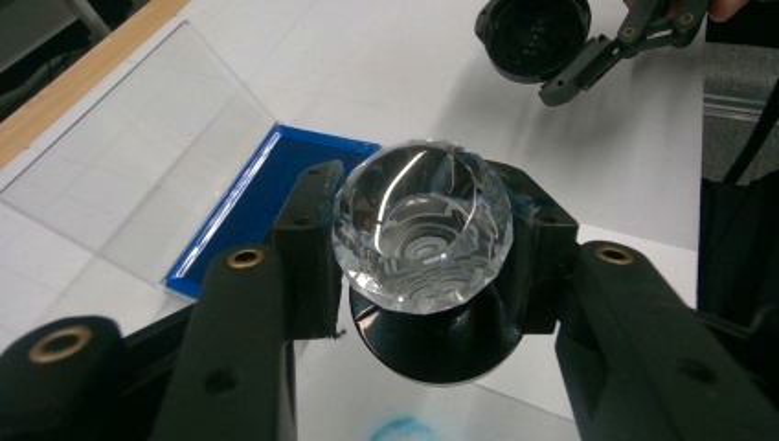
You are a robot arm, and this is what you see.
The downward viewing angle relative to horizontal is 56 deg.
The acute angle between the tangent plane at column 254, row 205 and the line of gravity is 88 deg.
